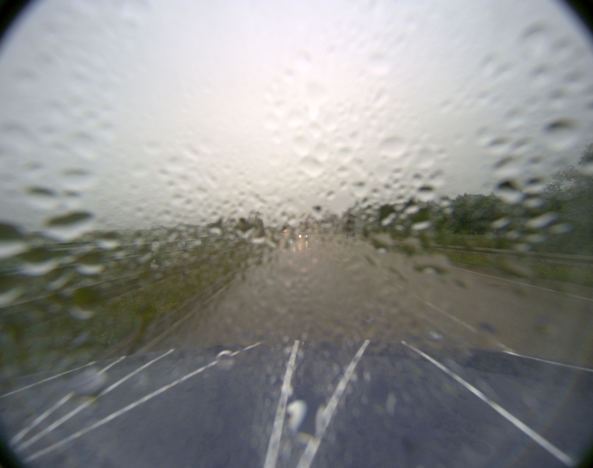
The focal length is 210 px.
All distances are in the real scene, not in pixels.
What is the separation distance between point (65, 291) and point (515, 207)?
10132 centimetres

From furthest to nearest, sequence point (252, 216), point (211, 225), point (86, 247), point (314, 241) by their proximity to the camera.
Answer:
point (211, 225) > point (252, 216) > point (314, 241) > point (86, 247)

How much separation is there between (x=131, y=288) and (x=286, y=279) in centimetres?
458

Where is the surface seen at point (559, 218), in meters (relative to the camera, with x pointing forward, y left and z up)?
(8.73, -10.98, 0.76)

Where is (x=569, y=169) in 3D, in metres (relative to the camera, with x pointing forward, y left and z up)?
(8.73, -11.41, 2.81)

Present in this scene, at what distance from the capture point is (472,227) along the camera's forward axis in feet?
248

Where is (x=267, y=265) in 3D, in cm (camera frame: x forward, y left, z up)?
(1089, 156, -150)

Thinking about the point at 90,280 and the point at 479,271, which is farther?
the point at 479,271

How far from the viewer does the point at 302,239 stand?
41.5 m

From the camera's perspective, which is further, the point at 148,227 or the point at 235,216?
the point at 235,216

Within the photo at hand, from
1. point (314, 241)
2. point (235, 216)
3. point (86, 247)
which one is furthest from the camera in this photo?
point (235, 216)

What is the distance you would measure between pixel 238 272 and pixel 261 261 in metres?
3.69

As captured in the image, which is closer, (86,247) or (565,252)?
(86,247)

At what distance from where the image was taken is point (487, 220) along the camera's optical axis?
72.3 m

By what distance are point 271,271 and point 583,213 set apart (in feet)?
42.2

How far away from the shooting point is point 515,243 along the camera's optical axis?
4980 cm

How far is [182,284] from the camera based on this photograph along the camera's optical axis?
619 cm

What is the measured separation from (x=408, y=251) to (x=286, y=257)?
8954 millimetres

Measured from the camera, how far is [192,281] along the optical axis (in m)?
6.64

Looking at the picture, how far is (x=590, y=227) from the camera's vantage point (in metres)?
9.15

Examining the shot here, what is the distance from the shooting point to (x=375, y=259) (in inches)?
490

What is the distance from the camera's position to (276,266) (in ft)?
34.6

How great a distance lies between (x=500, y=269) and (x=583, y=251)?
435cm
